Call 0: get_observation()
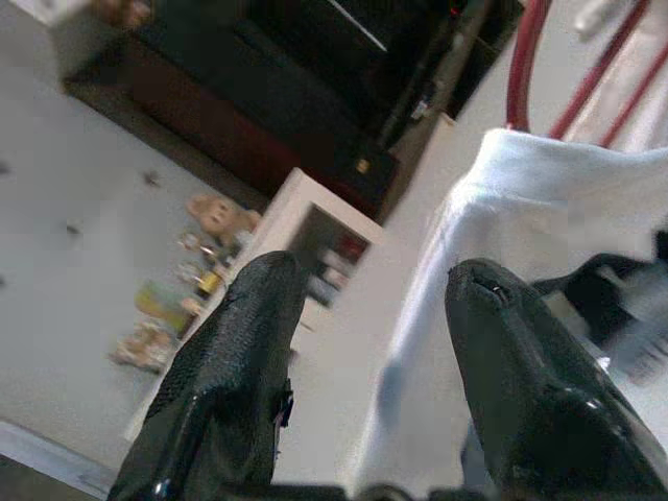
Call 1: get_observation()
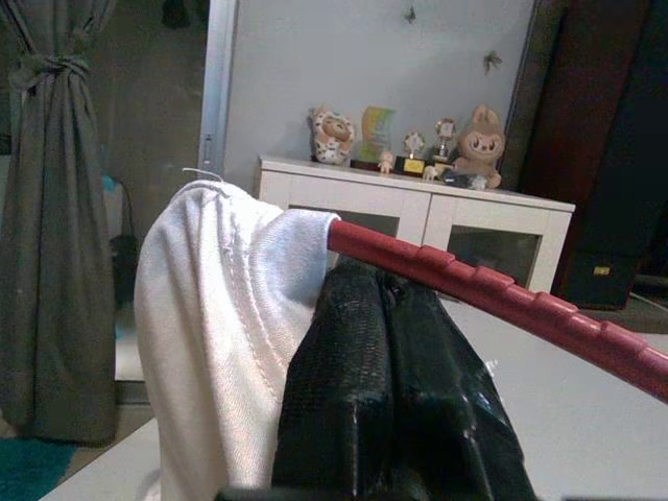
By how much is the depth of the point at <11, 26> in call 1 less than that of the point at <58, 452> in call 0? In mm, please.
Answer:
148 mm
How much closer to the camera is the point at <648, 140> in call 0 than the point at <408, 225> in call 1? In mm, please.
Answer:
622 mm
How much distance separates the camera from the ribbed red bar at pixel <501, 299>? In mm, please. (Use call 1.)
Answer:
approximately 74 mm
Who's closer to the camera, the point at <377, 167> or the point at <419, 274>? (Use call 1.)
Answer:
the point at <419, 274>
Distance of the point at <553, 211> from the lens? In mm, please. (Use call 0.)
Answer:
approximately 141 mm
